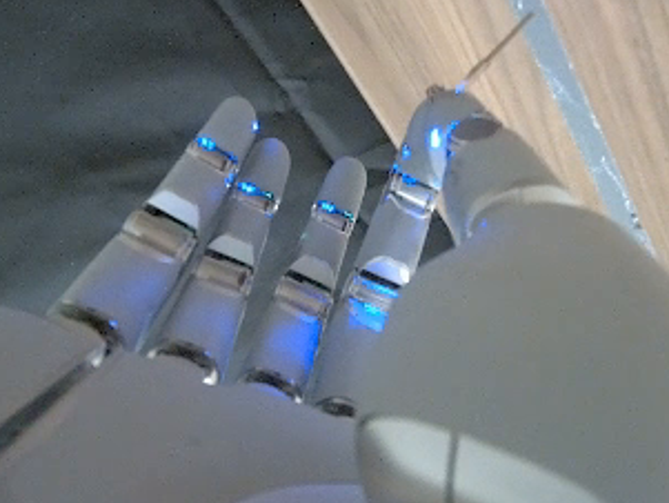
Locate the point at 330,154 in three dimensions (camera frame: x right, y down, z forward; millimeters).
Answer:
(-3, -82, 459)

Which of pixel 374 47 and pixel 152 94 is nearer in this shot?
pixel 374 47

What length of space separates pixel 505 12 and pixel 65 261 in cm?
37.1

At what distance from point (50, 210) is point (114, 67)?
4.52 inches

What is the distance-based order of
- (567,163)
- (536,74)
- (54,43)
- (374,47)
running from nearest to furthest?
(536,74)
(567,163)
(374,47)
(54,43)

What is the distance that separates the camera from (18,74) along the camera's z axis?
375 mm

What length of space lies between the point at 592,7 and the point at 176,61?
32.7 cm

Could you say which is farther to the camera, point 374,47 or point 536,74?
point 374,47

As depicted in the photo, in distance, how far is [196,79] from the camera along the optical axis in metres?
0.409

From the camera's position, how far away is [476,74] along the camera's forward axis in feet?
0.813

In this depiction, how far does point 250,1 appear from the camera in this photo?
409 mm

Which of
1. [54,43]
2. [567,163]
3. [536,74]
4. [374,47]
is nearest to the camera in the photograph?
[536,74]

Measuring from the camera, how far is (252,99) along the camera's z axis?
0.427 metres

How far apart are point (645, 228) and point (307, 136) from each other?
0.295 meters

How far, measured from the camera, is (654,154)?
0.609 ft

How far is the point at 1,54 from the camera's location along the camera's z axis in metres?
0.370

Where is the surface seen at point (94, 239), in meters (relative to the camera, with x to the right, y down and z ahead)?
(-0.197, -0.009, 0.414)

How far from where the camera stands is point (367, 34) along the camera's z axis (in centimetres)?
33.6

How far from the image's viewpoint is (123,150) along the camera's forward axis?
40.3 centimetres

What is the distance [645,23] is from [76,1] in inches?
14.94

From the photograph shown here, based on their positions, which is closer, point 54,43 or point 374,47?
point 374,47

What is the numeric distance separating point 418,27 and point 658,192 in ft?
0.480

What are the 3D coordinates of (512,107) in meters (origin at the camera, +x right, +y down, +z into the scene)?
(0.090, -0.066, 0.246)
